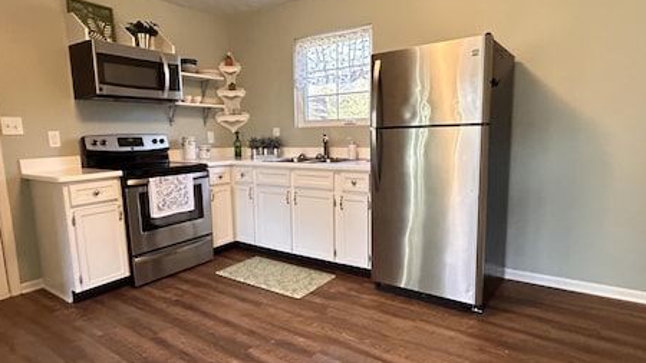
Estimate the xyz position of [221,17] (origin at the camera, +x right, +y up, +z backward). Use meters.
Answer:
(-1.14, 1.84, -4.27)

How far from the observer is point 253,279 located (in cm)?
302

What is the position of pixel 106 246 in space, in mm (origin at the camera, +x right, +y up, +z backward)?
(-1599, -480, -2745)

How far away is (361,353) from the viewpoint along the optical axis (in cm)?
198

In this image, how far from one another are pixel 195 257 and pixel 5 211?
142 cm

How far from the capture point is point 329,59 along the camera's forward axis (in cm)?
374

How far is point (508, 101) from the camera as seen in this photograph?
2669 mm

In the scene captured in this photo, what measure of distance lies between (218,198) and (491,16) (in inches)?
108

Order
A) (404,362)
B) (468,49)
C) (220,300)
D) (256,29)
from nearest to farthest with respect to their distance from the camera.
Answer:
(404,362)
(468,49)
(220,300)
(256,29)

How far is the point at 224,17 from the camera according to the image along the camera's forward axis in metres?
4.30

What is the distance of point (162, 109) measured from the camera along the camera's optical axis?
3706 millimetres

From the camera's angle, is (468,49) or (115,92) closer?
(468,49)

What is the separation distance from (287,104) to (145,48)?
142 centimetres

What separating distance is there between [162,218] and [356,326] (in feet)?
5.84

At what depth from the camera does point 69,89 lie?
120 inches

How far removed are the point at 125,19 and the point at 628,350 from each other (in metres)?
4.32

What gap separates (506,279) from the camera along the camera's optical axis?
9.65 ft

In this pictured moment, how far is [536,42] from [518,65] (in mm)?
177

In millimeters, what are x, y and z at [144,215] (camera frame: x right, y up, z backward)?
(-1393, -271, -2902)

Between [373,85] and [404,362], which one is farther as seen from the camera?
[373,85]

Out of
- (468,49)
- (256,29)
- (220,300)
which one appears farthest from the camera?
(256,29)

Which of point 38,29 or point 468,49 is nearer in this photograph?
point 468,49

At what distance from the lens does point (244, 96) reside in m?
4.32
